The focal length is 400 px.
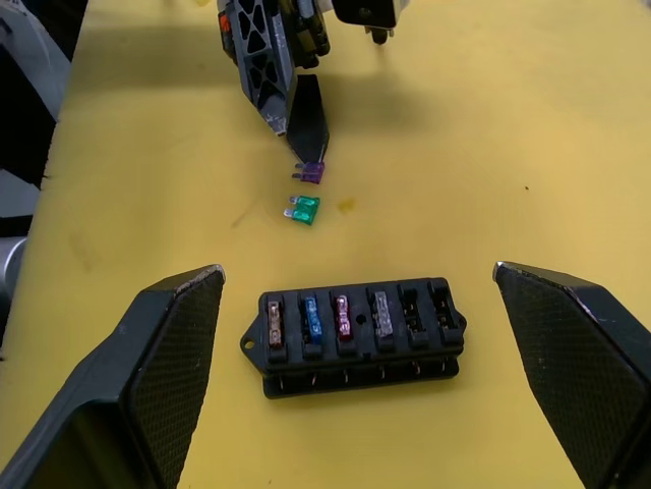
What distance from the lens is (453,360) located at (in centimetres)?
18.6

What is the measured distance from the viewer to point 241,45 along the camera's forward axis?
0.707ft

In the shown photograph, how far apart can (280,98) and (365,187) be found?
7.5 cm

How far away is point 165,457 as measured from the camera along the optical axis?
6.7cm

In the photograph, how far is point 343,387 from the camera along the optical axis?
180 mm

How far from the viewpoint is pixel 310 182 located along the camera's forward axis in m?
0.248

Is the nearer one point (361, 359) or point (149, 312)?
point (149, 312)

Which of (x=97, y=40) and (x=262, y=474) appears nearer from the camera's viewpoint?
(x=262, y=474)

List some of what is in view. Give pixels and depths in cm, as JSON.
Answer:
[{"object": "fuse box", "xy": [353, 337], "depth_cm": 17.5}]

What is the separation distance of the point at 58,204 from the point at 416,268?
0.700ft

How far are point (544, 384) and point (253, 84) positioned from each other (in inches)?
7.67

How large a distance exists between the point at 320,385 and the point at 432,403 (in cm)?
5.5

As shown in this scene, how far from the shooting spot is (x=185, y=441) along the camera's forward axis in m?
0.077

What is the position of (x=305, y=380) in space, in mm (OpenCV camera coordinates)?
(-9, 63, 178)

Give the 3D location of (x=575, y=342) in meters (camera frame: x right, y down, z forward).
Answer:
(0.046, 0.019, 0.072)

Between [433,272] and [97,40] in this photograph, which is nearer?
[433,272]

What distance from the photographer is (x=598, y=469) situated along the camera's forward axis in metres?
0.067

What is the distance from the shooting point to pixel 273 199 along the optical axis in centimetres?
24.0
